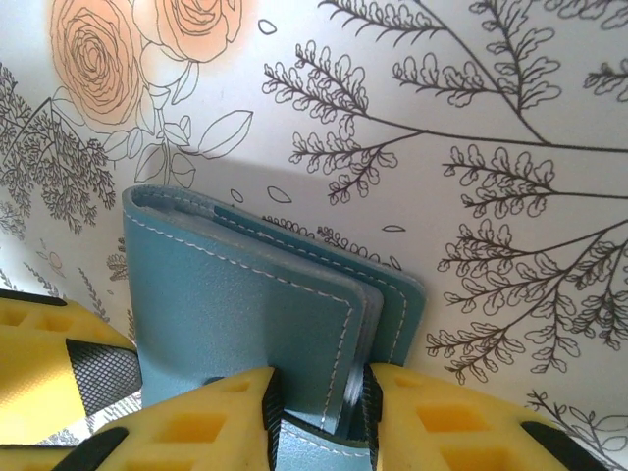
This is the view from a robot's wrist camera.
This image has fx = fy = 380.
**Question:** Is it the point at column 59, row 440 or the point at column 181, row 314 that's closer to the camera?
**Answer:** point at column 181, row 314

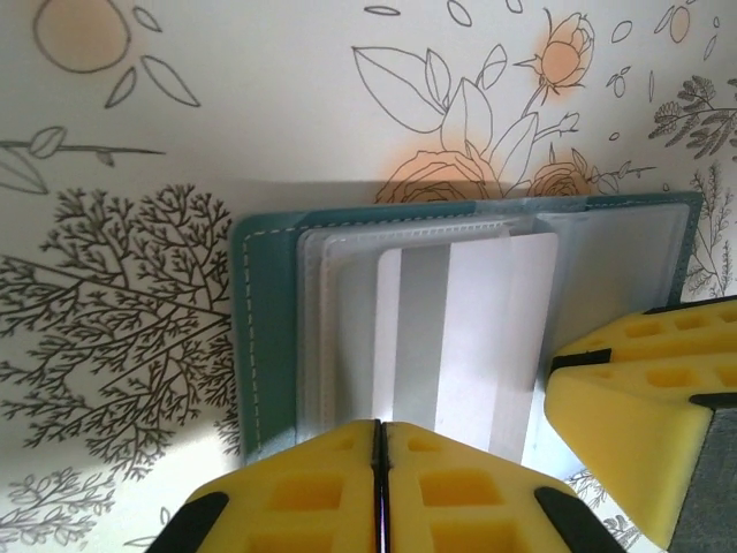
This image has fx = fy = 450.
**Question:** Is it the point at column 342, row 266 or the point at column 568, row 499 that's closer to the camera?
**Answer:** point at column 568, row 499

